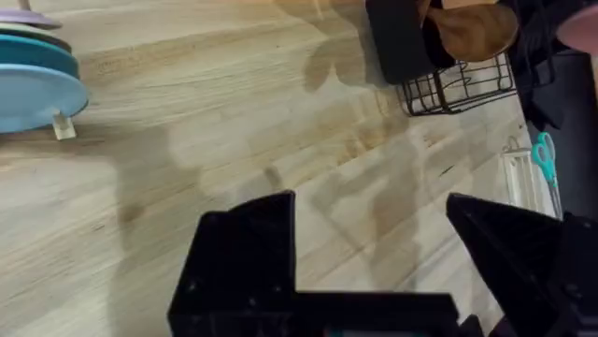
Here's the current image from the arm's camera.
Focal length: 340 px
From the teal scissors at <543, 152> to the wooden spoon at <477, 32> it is 51 cm.
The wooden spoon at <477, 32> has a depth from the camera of 38 cm.
